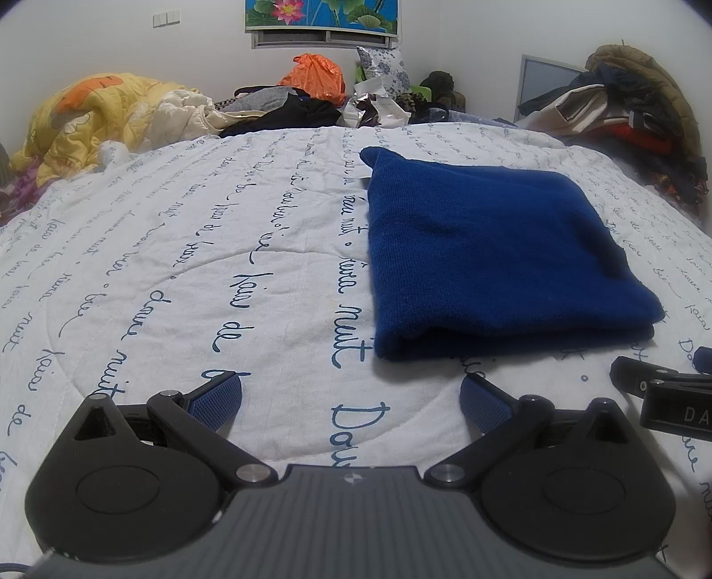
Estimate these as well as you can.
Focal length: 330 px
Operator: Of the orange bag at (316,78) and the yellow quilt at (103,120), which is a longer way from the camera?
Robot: The orange bag
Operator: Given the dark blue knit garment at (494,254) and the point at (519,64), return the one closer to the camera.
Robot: The dark blue knit garment at (494,254)
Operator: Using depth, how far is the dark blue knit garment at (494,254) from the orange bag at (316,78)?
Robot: 149.4 cm
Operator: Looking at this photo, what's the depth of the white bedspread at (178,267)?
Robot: 22.6 cm
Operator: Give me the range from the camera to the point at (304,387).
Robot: 14.9 cm
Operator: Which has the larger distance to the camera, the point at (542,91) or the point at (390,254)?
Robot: The point at (542,91)
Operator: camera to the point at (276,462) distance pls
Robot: 11.8 cm
